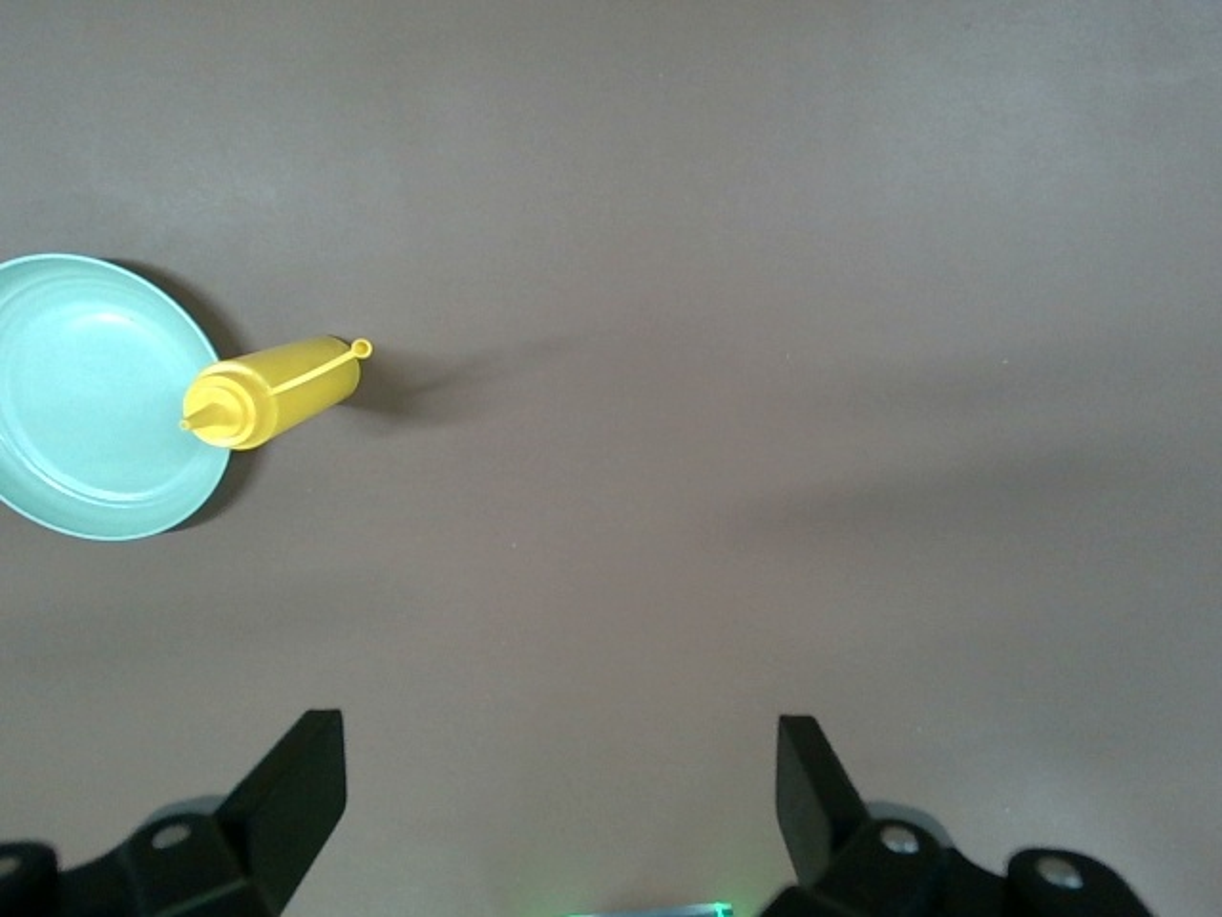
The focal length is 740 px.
For the yellow squeeze bottle, is its width over 60 mm? Reply YES or NO. Answer: NO
